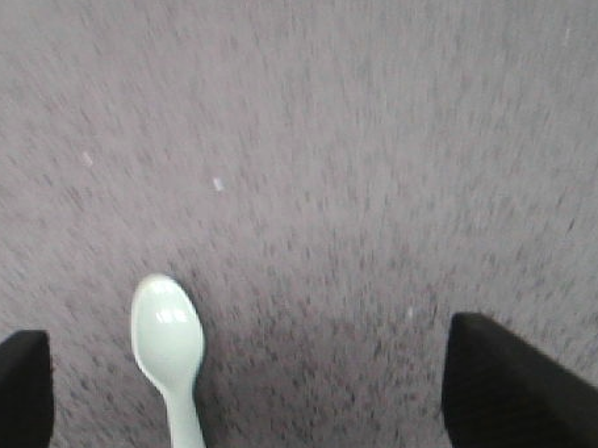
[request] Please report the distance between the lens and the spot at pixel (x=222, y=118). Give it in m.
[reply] 0.372 meters
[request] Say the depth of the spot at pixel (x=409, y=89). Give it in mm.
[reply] 385 millimeters
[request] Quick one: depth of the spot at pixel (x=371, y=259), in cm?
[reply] 34.3 centimeters
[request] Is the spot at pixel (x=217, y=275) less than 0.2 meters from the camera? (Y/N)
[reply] N
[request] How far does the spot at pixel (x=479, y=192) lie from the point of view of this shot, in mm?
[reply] 360 millimeters
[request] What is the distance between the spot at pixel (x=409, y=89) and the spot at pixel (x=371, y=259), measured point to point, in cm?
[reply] 10.9 centimeters
